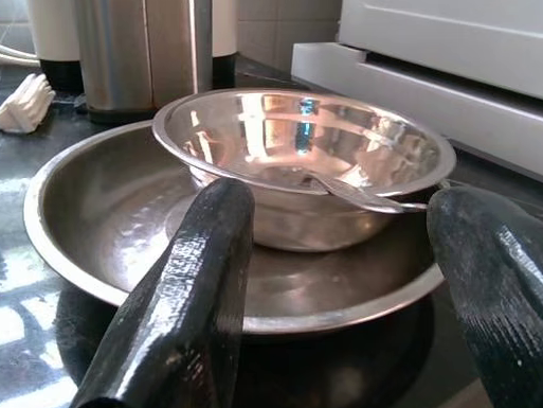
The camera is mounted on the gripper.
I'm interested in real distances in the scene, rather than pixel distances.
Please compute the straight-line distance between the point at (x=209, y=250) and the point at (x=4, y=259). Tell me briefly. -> It comes to 16.1 cm.
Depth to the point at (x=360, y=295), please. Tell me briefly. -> Roughly 18.2 cm from the viewpoint.
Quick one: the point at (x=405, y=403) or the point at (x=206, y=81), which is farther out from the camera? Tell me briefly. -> The point at (x=206, y=81) is the farther one.
